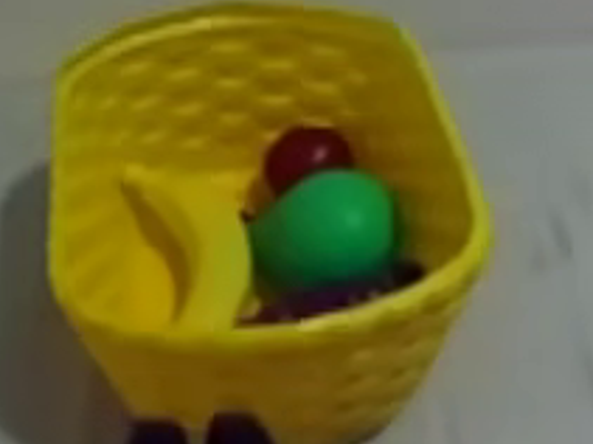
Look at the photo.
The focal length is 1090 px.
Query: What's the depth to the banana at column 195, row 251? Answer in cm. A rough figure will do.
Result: I'd say 55 centimeters.
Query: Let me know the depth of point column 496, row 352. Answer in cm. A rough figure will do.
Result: That's 53 centimeters.
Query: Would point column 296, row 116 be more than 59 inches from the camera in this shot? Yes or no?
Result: No
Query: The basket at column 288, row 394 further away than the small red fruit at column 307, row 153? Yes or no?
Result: No
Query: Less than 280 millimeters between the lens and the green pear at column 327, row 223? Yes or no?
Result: No
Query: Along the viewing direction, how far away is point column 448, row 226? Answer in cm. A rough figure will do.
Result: Looks like 50 centimeters.
